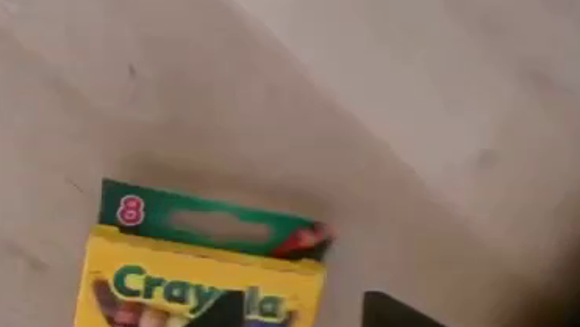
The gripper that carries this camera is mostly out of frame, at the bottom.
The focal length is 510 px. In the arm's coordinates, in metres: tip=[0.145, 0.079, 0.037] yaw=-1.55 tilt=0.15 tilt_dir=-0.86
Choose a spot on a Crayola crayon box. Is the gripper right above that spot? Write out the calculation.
Crayola crayon box: pixel (182, 247)
Where the gripper would land: (278, 246)
Offset right in the picture ≈ -0.029 m
Offset up in the picture ≈ 0.002 m
Picture right, in the arm's axes = (cos(yaw), sin(yaw)) = (cos(-1.55), sin(-1.55)) = (0.021, -1.000)
Picture up, in the arm's axes = (-sin(yaw), cos(yaw)) = (1.000, 0.021)
Move = offset right × picture right + offset up × picture up = -0.029 × (0.021, -1.000) + 0.002 × (1.000, 0.021) = (0.001, 0.029) m
Goal = tip + move = (0.145, 0.079) + (0.001, 0.029) = (0.146, 0.108) m
Length of the move = √(0.001² + 0.029²) = 0.029 m
Lined up (within 0.02 m)? 0.029 ≥ 0.02, so no
